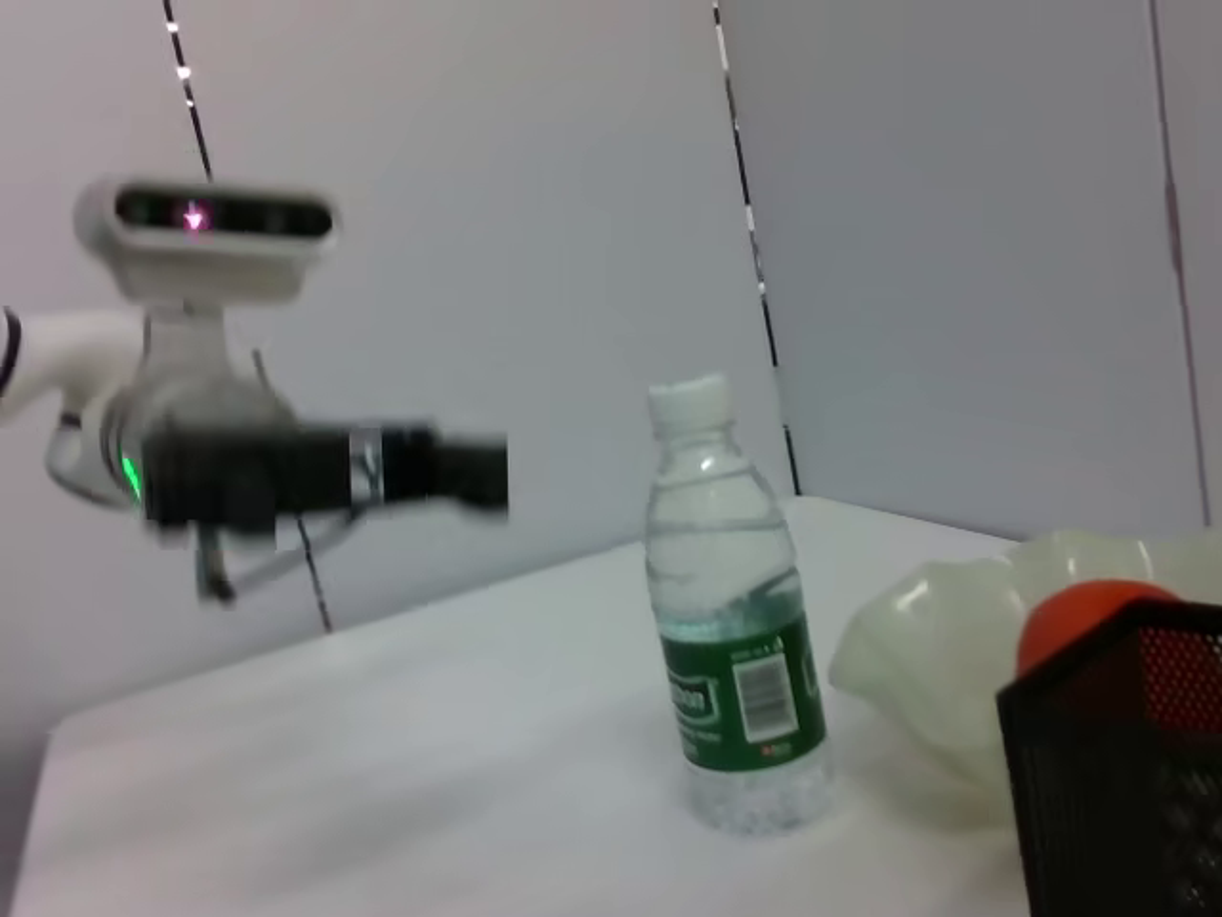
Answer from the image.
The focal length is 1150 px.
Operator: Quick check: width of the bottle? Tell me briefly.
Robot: roughly 5.7 cm
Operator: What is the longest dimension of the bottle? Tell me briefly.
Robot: 17.9 cm, roughly.
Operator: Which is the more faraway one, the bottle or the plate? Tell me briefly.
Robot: The plate, by depth.
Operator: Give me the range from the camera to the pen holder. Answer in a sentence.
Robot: I'd say 26.5 cm.
